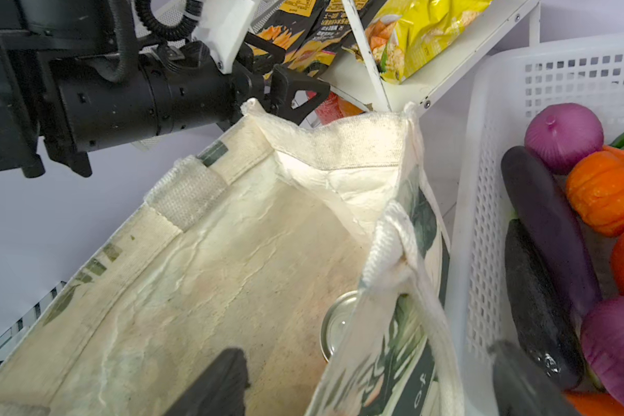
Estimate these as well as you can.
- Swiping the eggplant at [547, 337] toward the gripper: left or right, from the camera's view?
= left
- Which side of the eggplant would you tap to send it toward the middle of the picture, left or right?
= right
